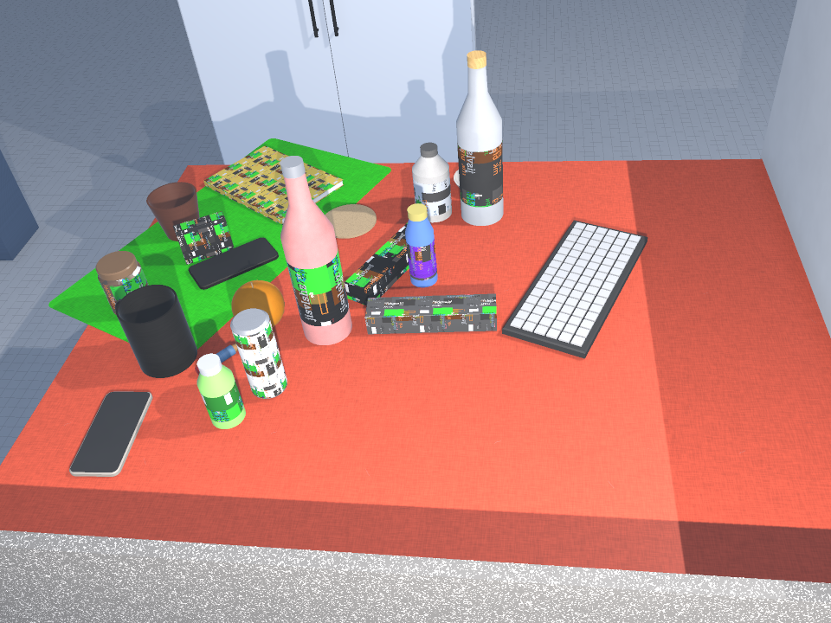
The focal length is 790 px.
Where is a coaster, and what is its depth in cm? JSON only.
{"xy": [351, 220], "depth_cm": 143.7}
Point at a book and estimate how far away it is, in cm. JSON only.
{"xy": [267, 183], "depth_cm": 154.0}
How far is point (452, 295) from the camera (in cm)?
120.8
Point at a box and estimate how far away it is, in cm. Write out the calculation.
Position in the image: (203, 237)
Endpoints: (180, 245), (227, 230)
Apparent span = sqrt((227 - 180)^2 + (245 - 230)^2) = 49 px
Physical span: about 8.4 cm
Depth = focal length * physical span / apparent span = 790 * 8.4 / 49 = 135.4 cm
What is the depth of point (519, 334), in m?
1.167
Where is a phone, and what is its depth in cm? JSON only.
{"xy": [111, 434], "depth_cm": 109.4}
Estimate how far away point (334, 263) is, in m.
1.122
